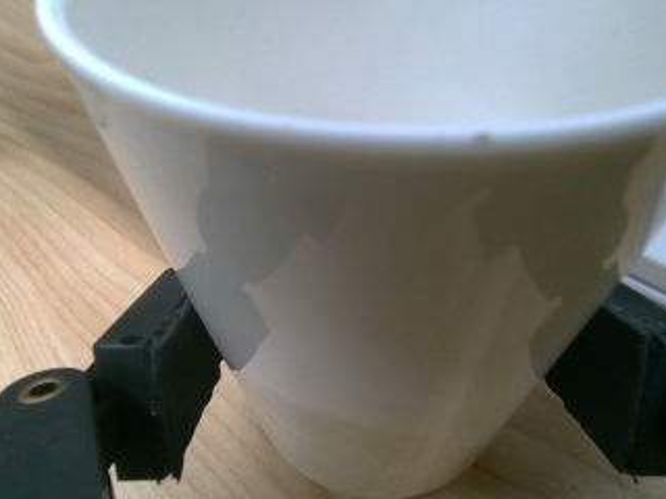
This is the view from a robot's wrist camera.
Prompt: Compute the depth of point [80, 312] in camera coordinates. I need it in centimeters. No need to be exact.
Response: Looks like 15 centimeters.

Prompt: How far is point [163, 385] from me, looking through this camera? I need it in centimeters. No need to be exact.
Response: 7 centimeters from the camera.

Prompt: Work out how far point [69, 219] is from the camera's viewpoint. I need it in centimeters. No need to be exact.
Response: Estimated at 18 centimeters.

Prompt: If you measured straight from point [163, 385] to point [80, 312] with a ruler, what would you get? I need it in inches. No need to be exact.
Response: Looks like 4 inches.

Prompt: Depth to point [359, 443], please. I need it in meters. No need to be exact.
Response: Estimated at 0.07 meters.

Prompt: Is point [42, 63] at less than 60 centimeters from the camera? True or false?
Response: true

